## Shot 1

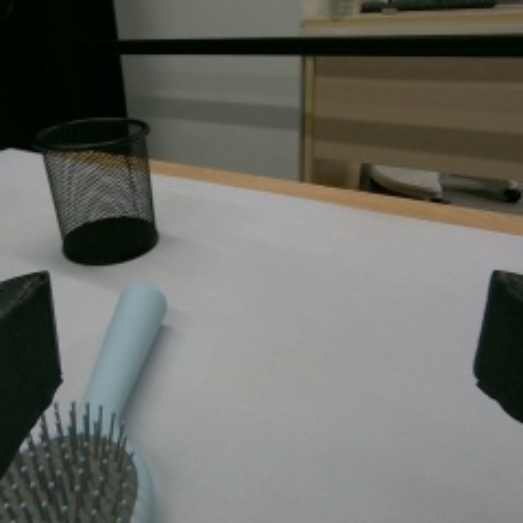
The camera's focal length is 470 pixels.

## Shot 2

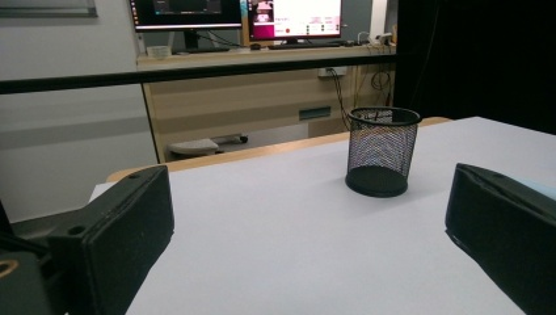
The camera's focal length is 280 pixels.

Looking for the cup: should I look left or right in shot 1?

left

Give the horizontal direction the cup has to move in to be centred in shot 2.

left

